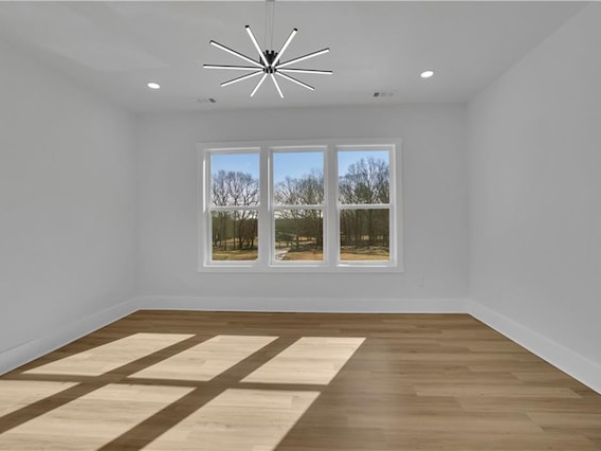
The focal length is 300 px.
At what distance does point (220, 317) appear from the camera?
381cm

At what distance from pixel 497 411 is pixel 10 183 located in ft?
13.0

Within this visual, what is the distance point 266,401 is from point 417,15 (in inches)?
115

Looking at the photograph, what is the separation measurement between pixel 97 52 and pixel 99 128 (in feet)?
3.64

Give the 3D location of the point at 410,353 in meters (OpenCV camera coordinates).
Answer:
(1.00, 1.16, 2.70)

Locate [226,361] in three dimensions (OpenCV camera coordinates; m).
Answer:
(-0.63, 1.16, 2.57)

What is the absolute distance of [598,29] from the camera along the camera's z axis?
6.64 feet

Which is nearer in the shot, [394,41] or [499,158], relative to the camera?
[394,41]

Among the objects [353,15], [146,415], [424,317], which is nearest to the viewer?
[146,415]

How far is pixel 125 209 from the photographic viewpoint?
3.97 metres

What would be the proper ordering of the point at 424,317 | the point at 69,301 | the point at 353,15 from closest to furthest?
the point at 353,15, the point at 69,301, the point at 424,317

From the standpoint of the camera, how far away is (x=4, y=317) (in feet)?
8.04

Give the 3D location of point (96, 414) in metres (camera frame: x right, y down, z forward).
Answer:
(-1.26, 1.17, 1.87)

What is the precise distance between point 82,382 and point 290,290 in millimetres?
2349

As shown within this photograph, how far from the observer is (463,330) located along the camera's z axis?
3.24 m

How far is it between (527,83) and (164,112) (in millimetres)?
4240

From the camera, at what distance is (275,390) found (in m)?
2.12

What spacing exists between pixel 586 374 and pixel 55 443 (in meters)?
3.42

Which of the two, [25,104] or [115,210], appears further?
[115,210]

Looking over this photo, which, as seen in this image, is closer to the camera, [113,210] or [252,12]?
[252,12]

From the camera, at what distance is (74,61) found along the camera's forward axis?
9.26 feet

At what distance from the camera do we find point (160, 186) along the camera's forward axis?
13.8ft

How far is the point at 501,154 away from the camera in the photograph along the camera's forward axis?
317 cm
